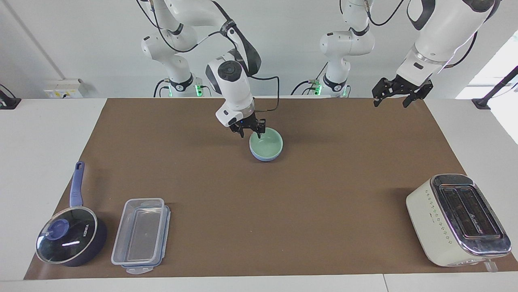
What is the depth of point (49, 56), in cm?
168.8
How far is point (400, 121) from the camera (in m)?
1.178
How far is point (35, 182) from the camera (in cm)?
95.4
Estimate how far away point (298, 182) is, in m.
0.983
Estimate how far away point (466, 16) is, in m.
0.473
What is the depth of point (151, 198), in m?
0.925
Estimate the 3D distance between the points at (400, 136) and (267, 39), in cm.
104.7
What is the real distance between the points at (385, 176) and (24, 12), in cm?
213.9
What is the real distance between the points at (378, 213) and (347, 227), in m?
0.133
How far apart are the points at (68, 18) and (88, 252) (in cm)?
145.5
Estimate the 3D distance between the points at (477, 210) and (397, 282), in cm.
33.2
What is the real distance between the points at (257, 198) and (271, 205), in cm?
5.7
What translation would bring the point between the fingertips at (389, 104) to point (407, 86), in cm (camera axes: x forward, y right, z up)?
-11.9, -1.5, 2.8
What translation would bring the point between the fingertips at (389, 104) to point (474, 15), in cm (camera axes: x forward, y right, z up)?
-29.8, 0.5, 11.9
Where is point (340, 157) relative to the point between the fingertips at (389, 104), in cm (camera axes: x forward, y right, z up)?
28.4, -5.8, -17.7
